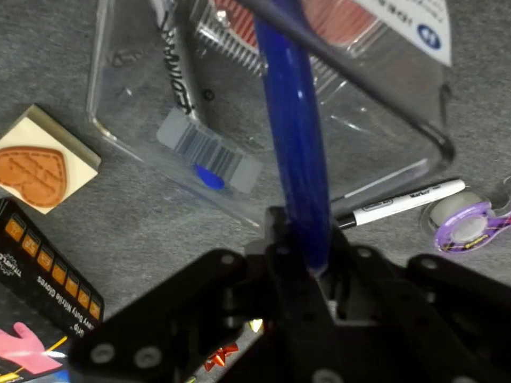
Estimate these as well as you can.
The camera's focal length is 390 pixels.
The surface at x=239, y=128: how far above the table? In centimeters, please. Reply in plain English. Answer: Its height is 0.0 cm.
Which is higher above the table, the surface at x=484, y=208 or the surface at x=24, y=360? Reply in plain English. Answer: It's the surface at x=24, y=360.
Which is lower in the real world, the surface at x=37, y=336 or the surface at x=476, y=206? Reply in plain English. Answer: The surface at x=476, y=206 is lower.
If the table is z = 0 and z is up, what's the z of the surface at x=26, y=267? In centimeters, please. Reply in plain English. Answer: It's 3.5 cm up.
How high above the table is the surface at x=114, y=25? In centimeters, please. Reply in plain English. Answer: It's 0.0 cm up.
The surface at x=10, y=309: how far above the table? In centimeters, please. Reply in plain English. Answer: It's 5.7 cm up.
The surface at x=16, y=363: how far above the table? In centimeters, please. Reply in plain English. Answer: It's 6.0 cm up.
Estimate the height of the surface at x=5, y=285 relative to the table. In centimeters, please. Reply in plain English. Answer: Its height is 5.5 cm.
